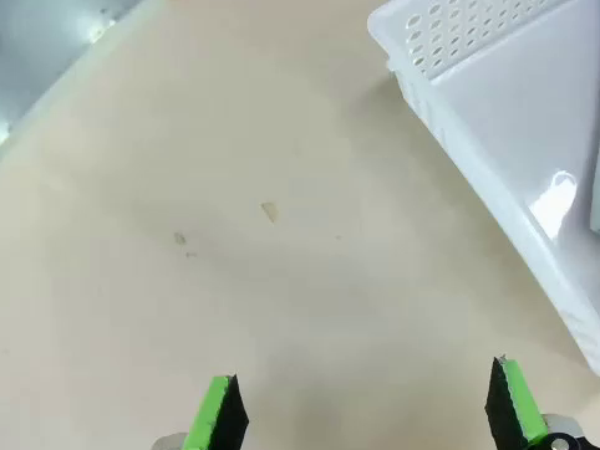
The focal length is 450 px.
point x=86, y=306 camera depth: 28.9 cm
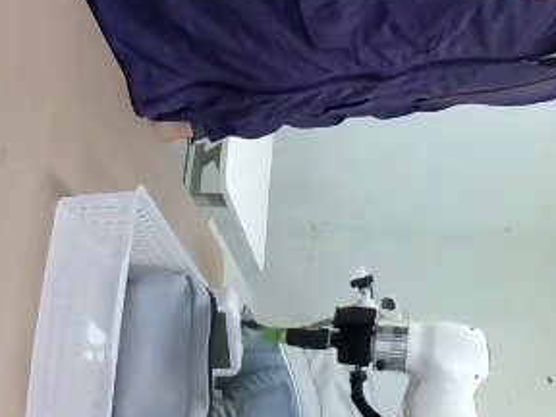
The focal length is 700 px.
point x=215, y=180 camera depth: 154.8 cm
